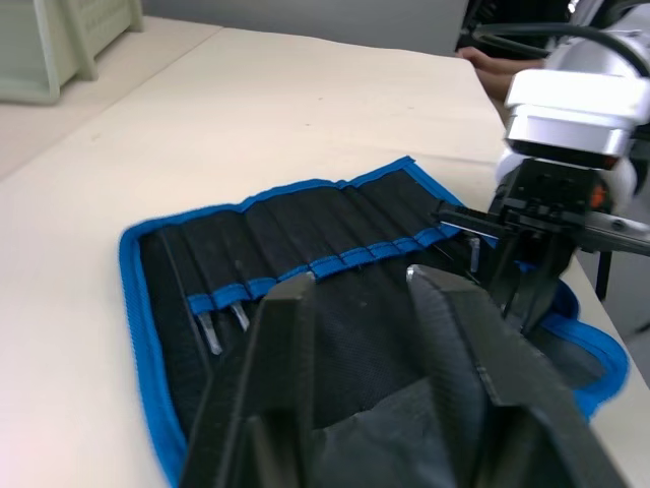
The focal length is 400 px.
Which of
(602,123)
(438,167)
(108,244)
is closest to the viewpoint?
(602,123)

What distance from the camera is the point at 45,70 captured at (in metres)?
0.375

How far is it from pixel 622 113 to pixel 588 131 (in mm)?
12

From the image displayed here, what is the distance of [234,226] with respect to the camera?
0.833 ft

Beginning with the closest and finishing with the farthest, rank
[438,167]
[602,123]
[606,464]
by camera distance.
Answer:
1. [606,464]
2. [602,123]
3. [438,167]

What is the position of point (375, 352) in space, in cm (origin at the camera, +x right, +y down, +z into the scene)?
(2.4, 5.2, 19.2)

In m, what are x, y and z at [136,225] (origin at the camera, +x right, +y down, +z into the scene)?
(-0.114, -0.011, 0.243)

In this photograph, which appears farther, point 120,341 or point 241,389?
point 120,341

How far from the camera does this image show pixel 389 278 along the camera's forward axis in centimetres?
22.9

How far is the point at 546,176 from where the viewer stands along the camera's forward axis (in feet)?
0.622

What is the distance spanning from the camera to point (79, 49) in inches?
15.01

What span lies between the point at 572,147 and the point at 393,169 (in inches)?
6.46

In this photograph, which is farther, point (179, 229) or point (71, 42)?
point (71, 42)

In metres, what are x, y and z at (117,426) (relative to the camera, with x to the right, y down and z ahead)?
(-0.083, 0.073, 0.158)

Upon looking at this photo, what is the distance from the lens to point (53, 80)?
0.360 m

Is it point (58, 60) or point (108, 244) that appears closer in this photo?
point (108, 244)

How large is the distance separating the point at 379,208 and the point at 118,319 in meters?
0.177

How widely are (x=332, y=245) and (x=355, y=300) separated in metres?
0.044

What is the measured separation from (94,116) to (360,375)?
33.2 cm

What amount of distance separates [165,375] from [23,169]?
21.3 centimetres

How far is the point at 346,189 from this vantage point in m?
0.294

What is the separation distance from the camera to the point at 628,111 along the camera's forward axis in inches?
5.93

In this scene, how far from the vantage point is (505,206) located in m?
0.196
